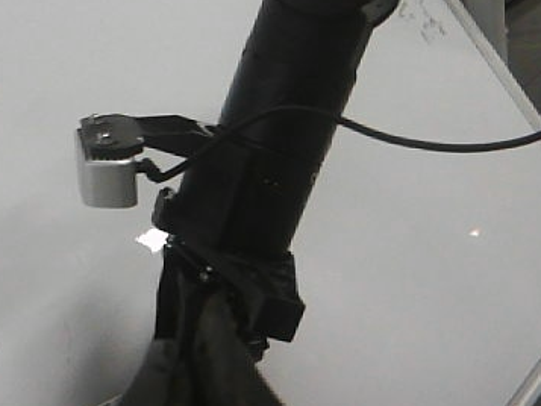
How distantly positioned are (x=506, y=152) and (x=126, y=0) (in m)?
0.396

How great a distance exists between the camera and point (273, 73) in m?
0.338

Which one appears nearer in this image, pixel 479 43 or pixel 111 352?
pixel 111 352

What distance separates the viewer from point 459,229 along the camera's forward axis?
0.655 metres

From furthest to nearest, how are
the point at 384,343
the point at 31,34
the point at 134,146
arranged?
the point at 384,343 → the point at 31,34 → the point at 134,146

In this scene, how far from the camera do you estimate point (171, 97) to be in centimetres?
53.5

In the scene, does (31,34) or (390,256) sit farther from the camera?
(390,256)

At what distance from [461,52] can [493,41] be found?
7.1 centimetres

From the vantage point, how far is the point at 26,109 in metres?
0.465

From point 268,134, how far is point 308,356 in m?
0.222

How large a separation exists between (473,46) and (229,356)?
73.1cm

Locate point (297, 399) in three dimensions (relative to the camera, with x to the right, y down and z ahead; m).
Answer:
(0.018, 0.130, 0.494)

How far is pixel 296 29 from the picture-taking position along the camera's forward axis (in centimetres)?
33.2

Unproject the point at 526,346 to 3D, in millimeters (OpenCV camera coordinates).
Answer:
(212, 120, 645)

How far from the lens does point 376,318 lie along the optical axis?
22.08 inches

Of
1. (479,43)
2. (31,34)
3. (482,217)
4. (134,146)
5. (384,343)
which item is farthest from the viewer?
(479,43)

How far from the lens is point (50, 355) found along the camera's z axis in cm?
41.2

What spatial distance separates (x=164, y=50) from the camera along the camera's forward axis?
549mm

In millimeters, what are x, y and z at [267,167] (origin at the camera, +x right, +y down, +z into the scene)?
(-1, -16, 341)

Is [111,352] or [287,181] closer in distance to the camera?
[287,181]

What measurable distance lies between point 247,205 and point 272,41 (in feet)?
0.244

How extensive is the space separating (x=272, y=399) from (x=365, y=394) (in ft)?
1.470

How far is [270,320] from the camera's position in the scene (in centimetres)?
31.4
